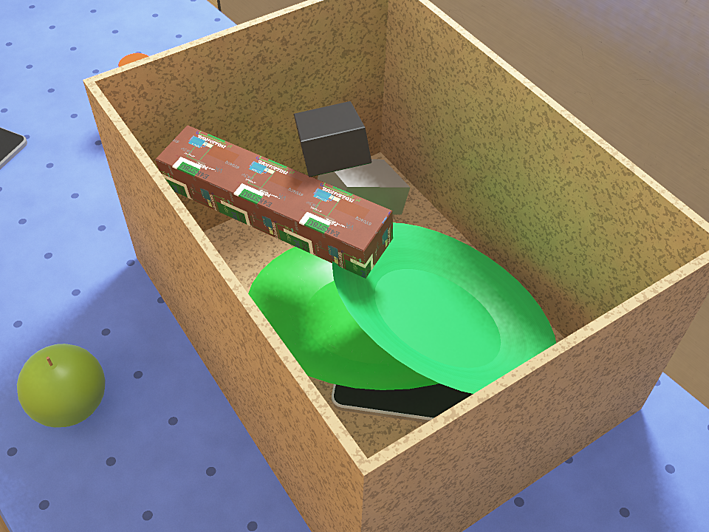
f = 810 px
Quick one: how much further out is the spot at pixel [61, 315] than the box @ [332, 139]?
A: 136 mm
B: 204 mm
A
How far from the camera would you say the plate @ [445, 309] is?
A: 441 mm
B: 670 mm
B
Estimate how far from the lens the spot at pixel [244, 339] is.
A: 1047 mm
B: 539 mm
B
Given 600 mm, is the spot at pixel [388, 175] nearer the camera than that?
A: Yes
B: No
B
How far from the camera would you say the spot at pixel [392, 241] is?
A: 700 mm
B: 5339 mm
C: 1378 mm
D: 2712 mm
A
